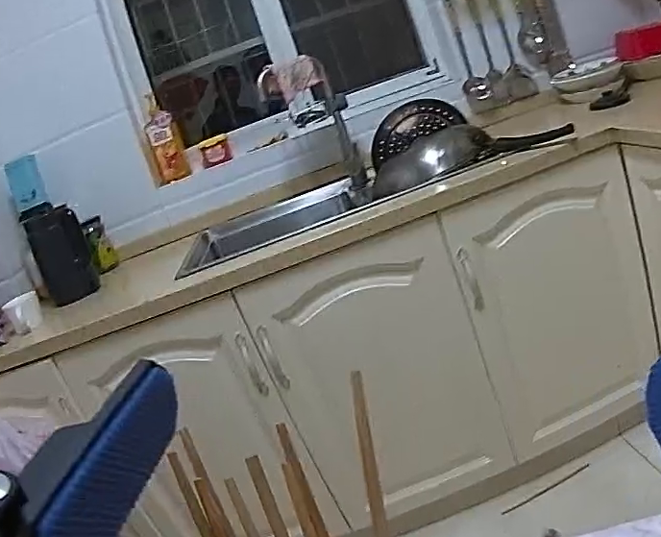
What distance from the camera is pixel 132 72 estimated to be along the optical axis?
162.2 cm

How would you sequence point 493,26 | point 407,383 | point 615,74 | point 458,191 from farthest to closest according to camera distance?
point 493,26 > point 615,74 > point 407,383 > point 458,191

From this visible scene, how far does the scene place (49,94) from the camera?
152.7cm

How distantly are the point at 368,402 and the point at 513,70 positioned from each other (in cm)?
105.9

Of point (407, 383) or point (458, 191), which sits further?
point (407, 383)

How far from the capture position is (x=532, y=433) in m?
1.324

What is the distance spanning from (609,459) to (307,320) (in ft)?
2.744

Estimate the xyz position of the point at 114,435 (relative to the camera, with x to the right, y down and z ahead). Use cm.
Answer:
(-3.8, 3.0, 9.6)

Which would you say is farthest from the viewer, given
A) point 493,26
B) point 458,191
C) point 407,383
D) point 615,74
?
point 493,26

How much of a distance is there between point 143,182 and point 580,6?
143.8 centimetres

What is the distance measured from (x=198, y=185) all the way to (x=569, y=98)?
3.621 ft

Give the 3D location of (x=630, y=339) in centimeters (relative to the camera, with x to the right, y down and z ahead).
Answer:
(70.6, 18.7, 128.4)

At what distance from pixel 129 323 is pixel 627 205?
1.084m

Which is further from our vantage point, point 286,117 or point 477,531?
point 286,117

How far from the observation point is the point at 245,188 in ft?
5.562

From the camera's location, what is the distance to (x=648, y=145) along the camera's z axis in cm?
103.5

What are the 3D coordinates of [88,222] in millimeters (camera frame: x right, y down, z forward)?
(-680, -111, 1565)

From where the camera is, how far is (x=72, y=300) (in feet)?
4.517

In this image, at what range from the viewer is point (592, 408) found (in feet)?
4.356

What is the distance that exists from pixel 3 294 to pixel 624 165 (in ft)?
5.238

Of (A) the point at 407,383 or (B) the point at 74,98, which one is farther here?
(B) the point at 74,98

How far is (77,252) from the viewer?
136.3cm

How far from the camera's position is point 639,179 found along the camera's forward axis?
1112mm
